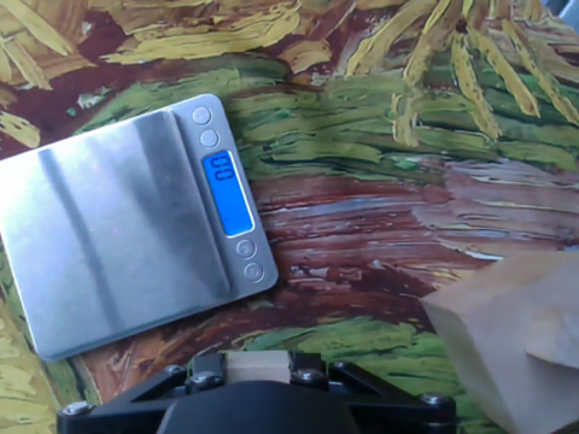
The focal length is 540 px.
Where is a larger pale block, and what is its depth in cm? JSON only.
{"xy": [534, 336], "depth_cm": 21.3}
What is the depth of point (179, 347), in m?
0.279
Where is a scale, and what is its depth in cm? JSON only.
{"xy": [106, 229], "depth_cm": 27.2}
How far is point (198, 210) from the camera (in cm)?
27.3
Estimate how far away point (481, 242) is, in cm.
28.2
